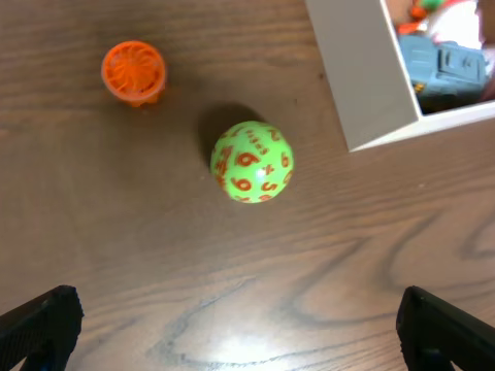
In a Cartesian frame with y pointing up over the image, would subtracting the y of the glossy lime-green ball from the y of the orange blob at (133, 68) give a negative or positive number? positive
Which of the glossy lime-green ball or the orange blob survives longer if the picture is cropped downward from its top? the glossy lime-green ball
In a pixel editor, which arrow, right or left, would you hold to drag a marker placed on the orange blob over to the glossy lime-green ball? right
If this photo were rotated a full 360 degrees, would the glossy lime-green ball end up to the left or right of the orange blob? right
